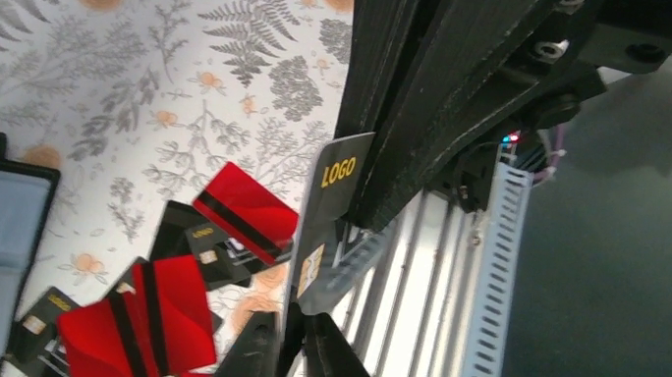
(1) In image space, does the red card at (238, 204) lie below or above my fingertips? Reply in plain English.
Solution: In the image, the red card at (238, 204) is above the fingertips.
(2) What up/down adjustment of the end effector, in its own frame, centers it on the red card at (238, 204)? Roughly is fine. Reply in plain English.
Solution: Move the gripper 4 inches down.
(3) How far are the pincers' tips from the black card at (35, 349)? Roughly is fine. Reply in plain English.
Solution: About 11 inches from the black card at (35, 349).
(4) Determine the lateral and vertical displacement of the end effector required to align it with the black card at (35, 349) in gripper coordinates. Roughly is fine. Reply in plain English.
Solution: Go 7 inches left and 6 inches down.
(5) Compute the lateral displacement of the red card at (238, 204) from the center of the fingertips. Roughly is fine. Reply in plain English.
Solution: Probably 2 inches left.
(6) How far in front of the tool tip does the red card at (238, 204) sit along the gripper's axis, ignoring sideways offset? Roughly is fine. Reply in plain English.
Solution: Around 10 inches to go.
